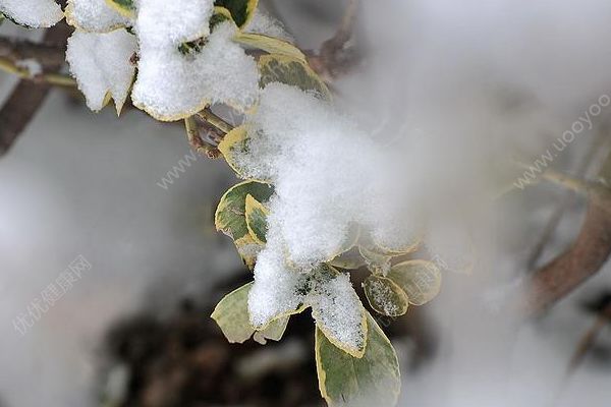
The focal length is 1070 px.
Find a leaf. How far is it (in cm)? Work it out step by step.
Location: (338, 310)
Opposite edges: (320, 267), (358, 357)
Span in the image = sqrt((358 - 320)^2 + (357 - 267)^2) = 98 px
True span ≈ 3.5 cm
Distance = focal length * true span / span in the image = 1070 * 3.5 / 98 = 38.2 cm
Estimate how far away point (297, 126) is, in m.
0.38
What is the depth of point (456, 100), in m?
0.47
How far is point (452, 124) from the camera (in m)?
0.47
